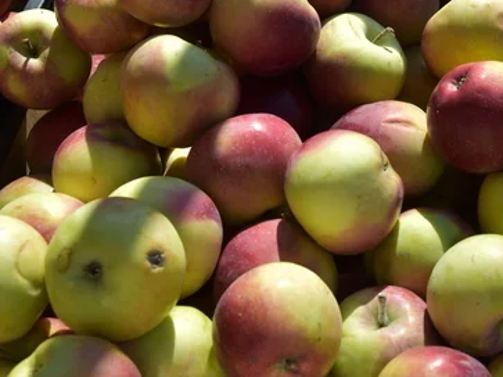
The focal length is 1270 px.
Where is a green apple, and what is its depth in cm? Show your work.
Position in the image: (114, 269)
Opposite edges: (71, 327), (155, 211)
Size in pixels = √((155 − 71)² + (327 − 211)²) = 143 px
Actual size ≈ 7.5 cm
Distance from the camera = focal length × actual size / size in pixels = 1270 × 7.5 / 143 = 66.6 cm
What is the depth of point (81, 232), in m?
0.667
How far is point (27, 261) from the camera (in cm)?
68.2
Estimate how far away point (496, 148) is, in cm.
74.3
